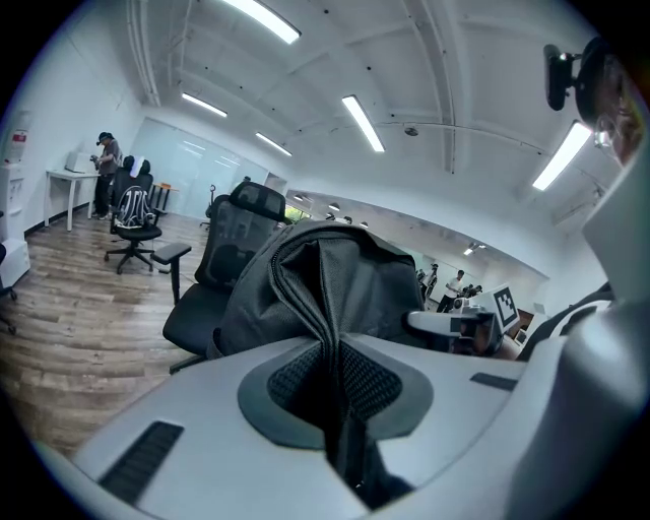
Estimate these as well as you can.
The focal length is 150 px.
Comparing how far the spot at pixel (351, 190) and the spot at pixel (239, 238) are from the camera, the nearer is the spot at pixel (239, 238).
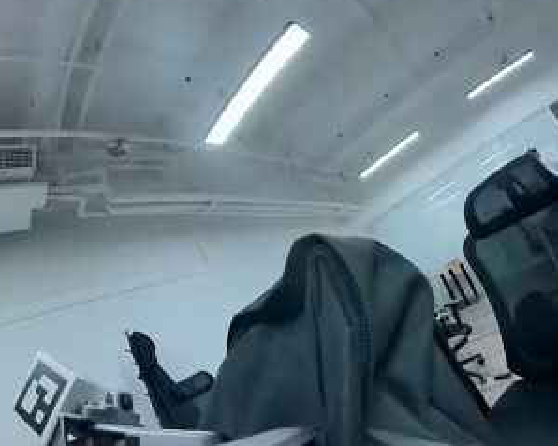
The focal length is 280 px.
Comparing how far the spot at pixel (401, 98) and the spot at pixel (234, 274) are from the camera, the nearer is the spot at pixel (234, 274).
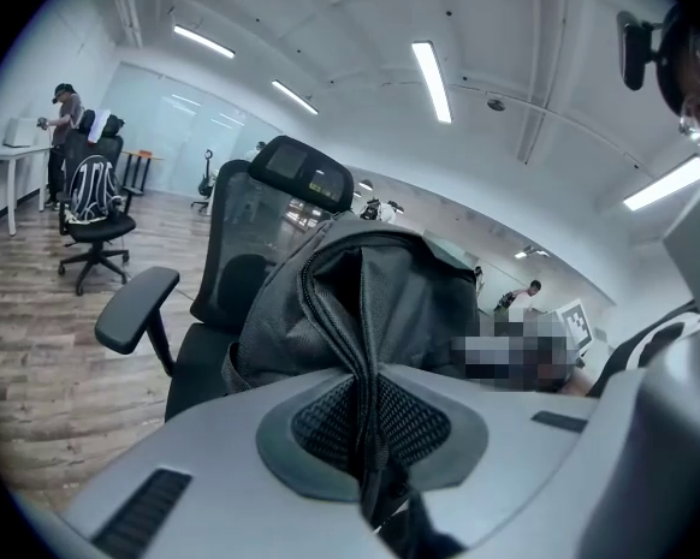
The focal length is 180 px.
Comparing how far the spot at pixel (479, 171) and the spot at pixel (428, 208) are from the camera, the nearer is the spot at pixel (479, 171).
